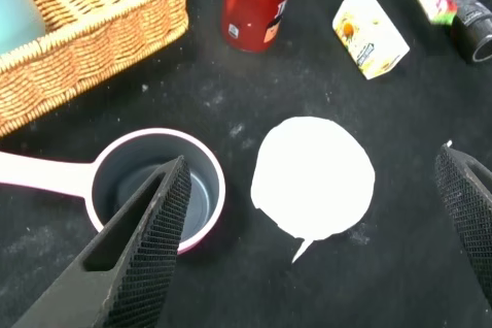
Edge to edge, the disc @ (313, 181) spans 103 mm.
